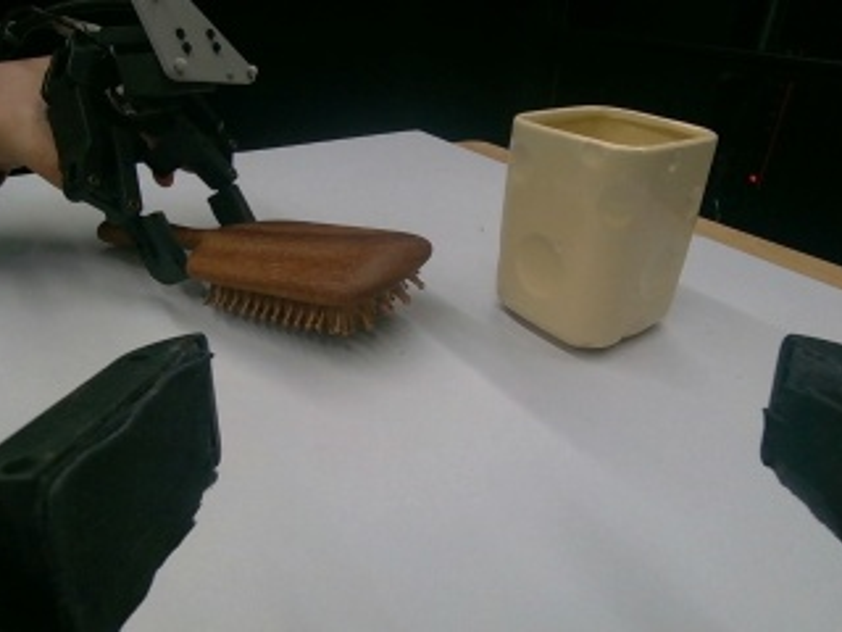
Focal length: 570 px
Operator: If the image were cropped to keep only x >= width / 2, would the cup be cut out?
Robot: no
Operator: Is the claim 'the cup is not on the right side of the photo' correct?
Robot: no
